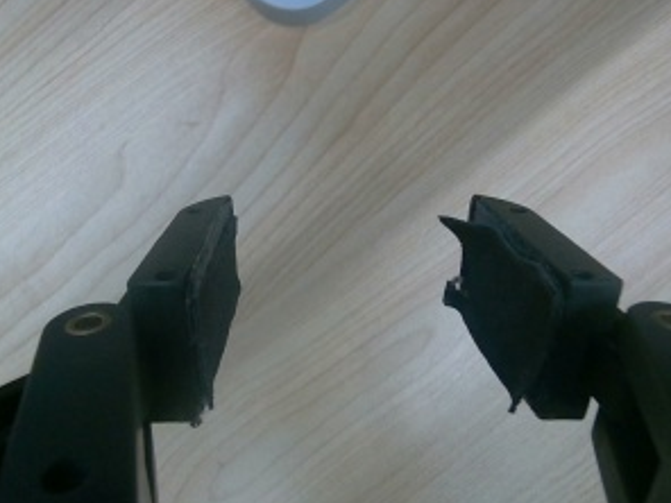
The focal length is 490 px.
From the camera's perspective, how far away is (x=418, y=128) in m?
0.195

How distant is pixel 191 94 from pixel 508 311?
0.510 ft

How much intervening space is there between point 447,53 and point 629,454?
16.7 cm

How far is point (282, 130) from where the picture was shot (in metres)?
0.194

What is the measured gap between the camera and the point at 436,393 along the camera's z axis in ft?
0.617

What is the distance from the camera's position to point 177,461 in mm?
186

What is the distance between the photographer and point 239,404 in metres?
0.187

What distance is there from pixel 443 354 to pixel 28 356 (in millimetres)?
161

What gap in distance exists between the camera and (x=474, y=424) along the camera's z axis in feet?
0.615

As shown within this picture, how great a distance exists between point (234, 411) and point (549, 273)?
0.461 feet

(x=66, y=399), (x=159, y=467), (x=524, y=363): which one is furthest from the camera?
(x=159, y=467)

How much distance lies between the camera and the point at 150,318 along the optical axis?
0.076m

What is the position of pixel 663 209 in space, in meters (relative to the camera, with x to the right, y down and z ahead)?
(0.126, -0.016, 0.193)

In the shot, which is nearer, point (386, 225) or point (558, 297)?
point (558, 297)

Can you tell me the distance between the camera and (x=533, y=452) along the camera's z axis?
18.7 cm

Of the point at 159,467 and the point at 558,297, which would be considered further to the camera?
the point at 159,467

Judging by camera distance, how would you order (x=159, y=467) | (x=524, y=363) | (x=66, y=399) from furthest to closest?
(x=159, y=467)
(x=524, y=363)
(x=66, y=399)

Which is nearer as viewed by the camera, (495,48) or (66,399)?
(66,399)

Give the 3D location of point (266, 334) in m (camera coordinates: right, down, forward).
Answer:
(-0.027, 0.032, 0.189)

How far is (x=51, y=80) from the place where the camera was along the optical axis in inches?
7.67

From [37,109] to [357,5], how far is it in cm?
13.6

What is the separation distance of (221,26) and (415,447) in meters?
0.183

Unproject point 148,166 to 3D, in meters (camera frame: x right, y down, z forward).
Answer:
(-0.075, -0.034, 0.193)
